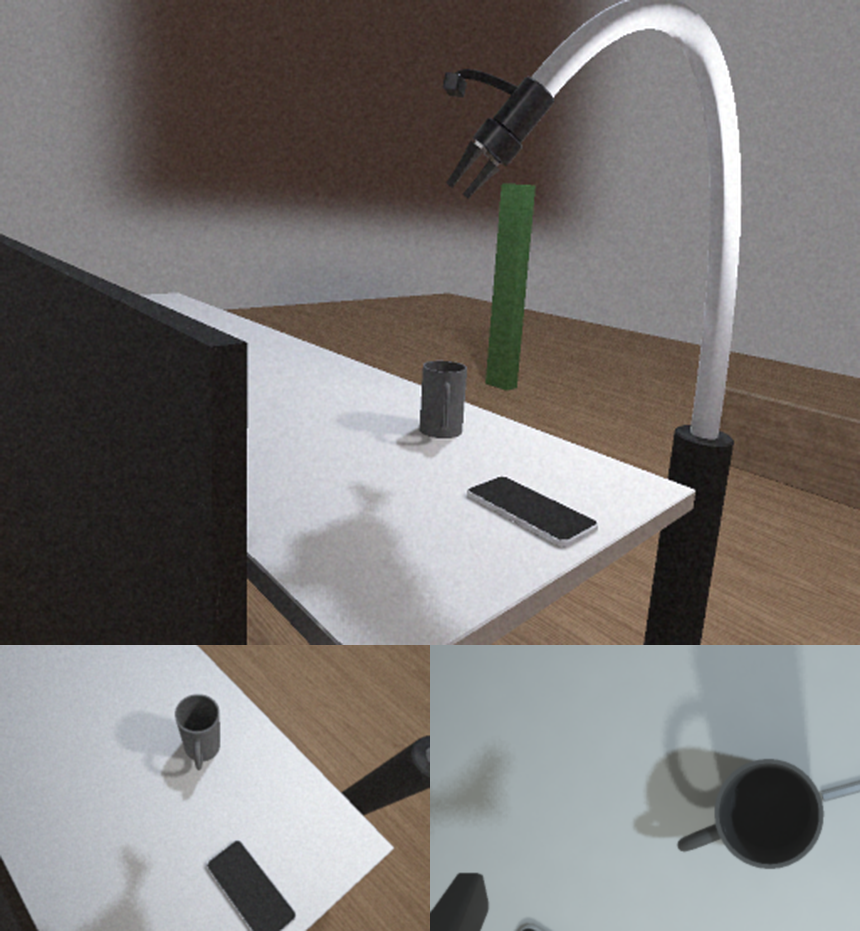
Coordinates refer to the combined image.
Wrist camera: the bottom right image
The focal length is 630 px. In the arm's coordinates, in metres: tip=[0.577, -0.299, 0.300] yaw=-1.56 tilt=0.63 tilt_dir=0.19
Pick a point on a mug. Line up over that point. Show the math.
Mug: pixel (764, 815)
Where the gripper would land if lowered straight down: (754, 814)
Error right in the image ≈ 0.008 m
Error up in the image ≈ -0.001 m
Image right, in the arm's axes = (cos(yaw), sin(yaw)) = (cos(-1.56), sin(-1.56)) = (0.011, -1.000)
Image up, in the arm's axes = (-sin(yaw), cos(yaw)) = (1.000, 0.011)
Move = error right × image right + error up × image up = 0.008 × (0.011, -1.000) + (-0.001) × (1.000, 0.011) = (-0.001, -0.008) m
Target = tip + move = (0.577, -0.299) + (-0.001, -0.008) = (0.576, -0.307) m
Length of the move = √((-0.001)² + (-0.008)²) = 0.008 m
Already lined up (within 0.02 m)? 0.008 < 0.02, so yes
